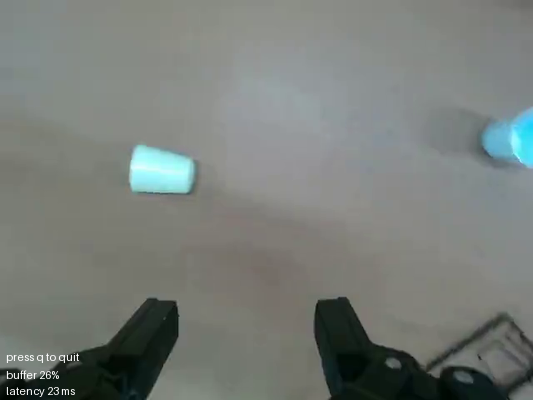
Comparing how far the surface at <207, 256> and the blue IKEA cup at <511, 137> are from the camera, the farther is the surface at <207, 256>.
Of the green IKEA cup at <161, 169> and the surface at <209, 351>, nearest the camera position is the green IKEA cup at <161, 169>.
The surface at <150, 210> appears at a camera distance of 55.0 cm.
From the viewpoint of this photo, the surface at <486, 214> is 54.1 cm away.
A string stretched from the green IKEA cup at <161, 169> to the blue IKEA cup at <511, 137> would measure 50.3 cm.
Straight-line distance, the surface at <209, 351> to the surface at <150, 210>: 27.9 cm.
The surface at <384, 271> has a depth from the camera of 56.0 cm.
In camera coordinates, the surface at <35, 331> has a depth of 59.2 cm.
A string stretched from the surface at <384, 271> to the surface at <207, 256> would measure 31.2 cm.
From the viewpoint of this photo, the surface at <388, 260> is 55.7 cm away.
